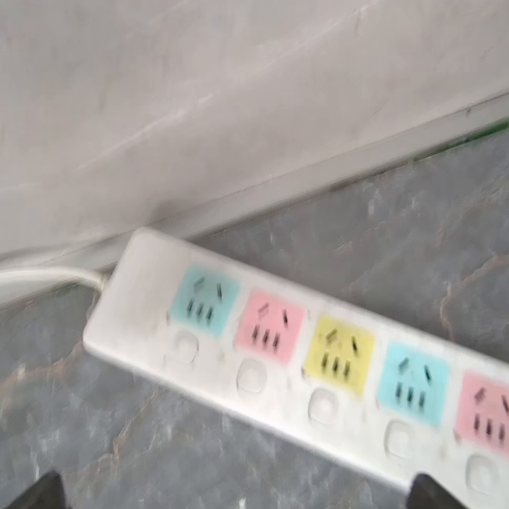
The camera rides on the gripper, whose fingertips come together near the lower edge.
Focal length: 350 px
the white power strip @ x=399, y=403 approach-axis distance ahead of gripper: 8.6 centimeters
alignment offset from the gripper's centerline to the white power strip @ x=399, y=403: Right 8.6 centimeters, down 5.3 centimeters
